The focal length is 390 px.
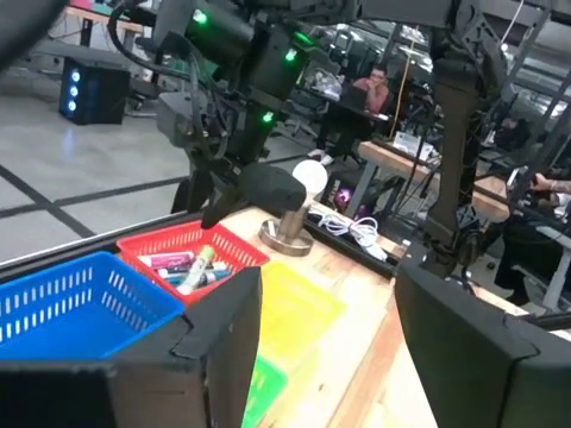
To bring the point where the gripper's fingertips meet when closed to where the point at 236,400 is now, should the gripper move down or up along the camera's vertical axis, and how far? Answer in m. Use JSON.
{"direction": "down", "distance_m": 0.018}

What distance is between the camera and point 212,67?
1.145 feet

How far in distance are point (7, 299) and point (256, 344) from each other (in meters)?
0.319

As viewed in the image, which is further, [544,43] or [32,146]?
[544,43]

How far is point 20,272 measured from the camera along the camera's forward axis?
0.392 m

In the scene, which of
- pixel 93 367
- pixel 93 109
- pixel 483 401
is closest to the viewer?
pixel 93 367

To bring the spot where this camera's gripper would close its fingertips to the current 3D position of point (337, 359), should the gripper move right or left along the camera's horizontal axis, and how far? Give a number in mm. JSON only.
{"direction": "right", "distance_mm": 48}

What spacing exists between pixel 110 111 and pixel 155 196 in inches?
53.84

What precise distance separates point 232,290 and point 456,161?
0.519 meters

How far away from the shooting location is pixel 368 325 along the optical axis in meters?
0.542

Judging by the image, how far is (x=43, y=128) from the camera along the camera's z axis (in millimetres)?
2911

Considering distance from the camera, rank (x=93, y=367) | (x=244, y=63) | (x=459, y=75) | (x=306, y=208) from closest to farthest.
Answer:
(x=93, y=367), (x=244, y=63), (x=459, y=75), (x=306, y=208)

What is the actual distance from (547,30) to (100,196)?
4323 millimetres

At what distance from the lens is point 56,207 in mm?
2050

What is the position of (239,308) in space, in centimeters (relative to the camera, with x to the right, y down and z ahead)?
(-0.9, 1.9, 7.9)

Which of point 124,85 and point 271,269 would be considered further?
point 124,85

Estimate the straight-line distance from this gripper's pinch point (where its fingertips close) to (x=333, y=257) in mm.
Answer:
599

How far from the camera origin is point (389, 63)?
4135 millimetres

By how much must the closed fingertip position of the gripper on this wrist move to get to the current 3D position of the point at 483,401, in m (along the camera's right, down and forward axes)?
(0.021, 0.013, -0.044)

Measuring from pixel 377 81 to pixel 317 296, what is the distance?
4074mm

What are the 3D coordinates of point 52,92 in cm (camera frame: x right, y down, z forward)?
(-216.3, -113.6, 363.7)

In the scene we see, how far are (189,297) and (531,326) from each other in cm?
35.0

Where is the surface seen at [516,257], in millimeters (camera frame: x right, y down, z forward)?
(1287, 242, 2086)

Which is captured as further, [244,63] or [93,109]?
[93,109]

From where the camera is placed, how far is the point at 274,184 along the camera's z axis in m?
0.334

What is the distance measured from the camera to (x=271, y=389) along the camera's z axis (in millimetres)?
321

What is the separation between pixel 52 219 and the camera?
1.961 m
